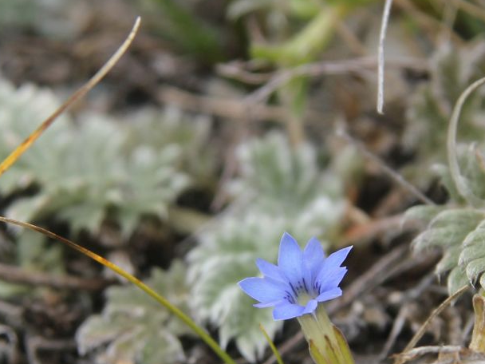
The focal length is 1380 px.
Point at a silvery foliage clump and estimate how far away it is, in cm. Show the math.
Position in the image: (258, 233)
Opposite edges: (214, 325), (305, 144)
Apparent span = √((305 - 214)² + (325 - 144)²) = 203 px
True span ≈ 3.0 cm
Depth = focal length · true span / apparent span = 1380 · 3.0 / 203 = 20.4 cm
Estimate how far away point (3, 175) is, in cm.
20.9
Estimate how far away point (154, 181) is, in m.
0.218
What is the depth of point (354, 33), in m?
0.246
